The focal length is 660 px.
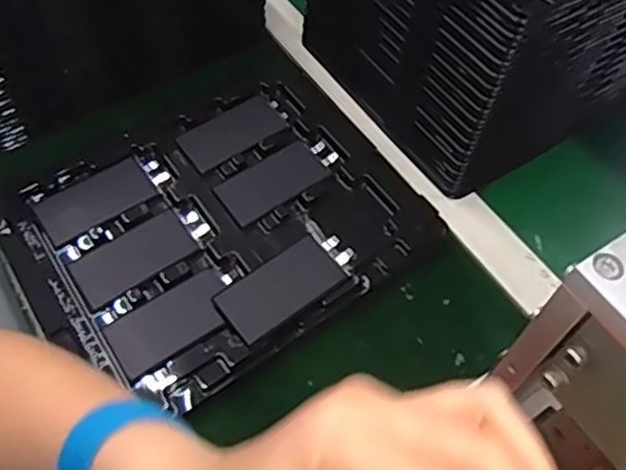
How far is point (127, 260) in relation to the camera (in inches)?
18.27

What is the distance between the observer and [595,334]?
0.246 m

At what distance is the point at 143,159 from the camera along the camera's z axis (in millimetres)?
510

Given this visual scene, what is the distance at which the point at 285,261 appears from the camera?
0.463 m

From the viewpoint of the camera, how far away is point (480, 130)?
47.1cm

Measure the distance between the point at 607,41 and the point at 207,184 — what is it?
0.313 meters

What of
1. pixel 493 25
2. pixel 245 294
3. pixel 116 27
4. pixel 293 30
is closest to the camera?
pixel 493 25

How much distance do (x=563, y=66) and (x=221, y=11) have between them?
27.7 cm

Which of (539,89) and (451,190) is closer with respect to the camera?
(539,89)

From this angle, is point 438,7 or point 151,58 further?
point 151,58

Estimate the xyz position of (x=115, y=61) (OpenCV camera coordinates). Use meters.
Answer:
(-0.163, -0.144, 0.532)

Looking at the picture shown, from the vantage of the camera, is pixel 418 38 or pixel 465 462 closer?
pixel 465 462

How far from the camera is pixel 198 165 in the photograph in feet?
1.678

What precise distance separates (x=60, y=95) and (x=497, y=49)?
0.340 m

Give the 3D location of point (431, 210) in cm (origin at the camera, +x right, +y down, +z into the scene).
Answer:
(8.7, -1.9, 49.4)

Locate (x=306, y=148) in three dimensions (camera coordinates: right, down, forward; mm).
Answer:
(-5, -71, 530)

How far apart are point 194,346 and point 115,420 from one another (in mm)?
161

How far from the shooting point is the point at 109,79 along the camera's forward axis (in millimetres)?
540

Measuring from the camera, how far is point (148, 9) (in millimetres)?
515

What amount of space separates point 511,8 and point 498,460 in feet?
0.932

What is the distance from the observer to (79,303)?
1.464 ft

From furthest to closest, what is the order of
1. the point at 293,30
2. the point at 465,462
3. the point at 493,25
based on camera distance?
the point at 293,30, the point at 493,25, the point at 465,462

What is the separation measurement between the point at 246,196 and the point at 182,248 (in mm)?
63
